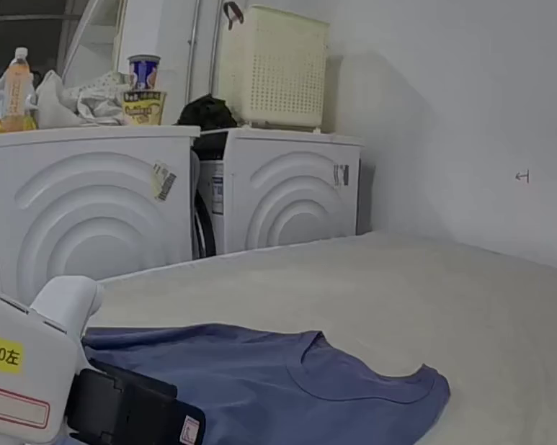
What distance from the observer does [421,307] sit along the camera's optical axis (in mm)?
635

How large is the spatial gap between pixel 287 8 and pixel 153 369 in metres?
2.123

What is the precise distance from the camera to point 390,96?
154.4 centimetres

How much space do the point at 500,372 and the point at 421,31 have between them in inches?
54.46

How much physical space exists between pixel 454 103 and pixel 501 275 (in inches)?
29.04

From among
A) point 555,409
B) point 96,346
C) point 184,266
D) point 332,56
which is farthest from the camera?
point 332,56

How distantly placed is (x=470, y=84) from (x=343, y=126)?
2.069 ft

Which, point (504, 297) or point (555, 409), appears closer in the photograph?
point (555, 409)

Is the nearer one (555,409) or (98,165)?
(555,409)

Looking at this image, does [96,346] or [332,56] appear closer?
[96,346]

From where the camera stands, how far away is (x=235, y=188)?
1218 mm

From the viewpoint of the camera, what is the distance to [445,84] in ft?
4.376

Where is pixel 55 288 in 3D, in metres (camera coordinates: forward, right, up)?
(0.259, -0.154, -0.037)

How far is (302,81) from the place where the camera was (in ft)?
5.279

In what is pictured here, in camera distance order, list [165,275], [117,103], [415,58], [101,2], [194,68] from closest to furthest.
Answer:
[165,275]
[117,103]
[415,58]
[194,68]
[101,2]

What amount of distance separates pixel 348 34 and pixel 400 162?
0.679 metres

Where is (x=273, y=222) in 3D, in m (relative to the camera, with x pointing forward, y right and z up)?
(1.311, -0.017, -0.001)

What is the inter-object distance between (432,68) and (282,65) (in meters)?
0.562

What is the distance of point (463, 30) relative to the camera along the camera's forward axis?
1.258 metres

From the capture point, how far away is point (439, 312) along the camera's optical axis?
0.601 metres

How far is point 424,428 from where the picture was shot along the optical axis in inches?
12.83

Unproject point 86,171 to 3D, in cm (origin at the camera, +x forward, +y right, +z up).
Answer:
(97.0, -47.8, 13.7)

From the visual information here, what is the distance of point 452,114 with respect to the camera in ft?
4.309
